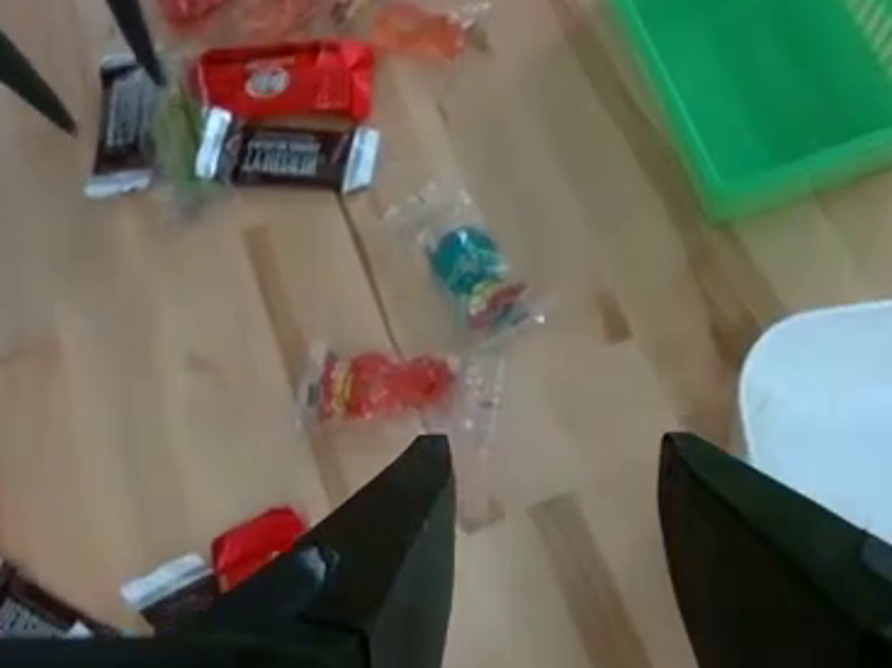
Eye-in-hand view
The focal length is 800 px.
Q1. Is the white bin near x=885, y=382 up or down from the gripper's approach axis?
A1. down

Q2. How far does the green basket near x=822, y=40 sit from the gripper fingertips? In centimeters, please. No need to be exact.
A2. approx. 29 cm

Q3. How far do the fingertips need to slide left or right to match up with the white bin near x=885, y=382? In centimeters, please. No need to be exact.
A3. right by 12 cm

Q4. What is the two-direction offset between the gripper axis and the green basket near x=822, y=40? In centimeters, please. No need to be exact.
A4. right by 12 cm / up by 6 cm

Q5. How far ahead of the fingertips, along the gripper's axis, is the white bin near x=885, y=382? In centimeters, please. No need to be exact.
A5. approx. 16 cm

